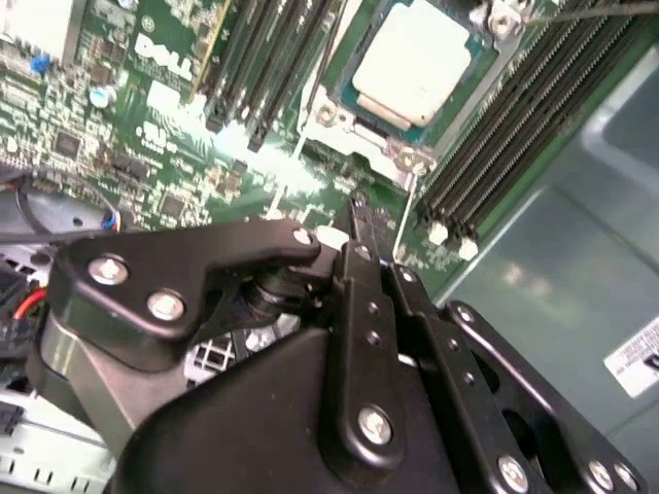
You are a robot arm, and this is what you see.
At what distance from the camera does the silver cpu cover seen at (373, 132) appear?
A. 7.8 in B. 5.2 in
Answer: A
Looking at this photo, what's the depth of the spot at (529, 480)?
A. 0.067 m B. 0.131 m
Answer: A
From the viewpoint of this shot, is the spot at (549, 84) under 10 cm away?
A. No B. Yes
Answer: A
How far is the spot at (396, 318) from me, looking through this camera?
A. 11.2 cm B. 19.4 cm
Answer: A
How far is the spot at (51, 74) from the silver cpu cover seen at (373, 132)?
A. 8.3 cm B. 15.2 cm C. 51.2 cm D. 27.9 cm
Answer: B
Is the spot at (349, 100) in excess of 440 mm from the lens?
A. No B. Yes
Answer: A
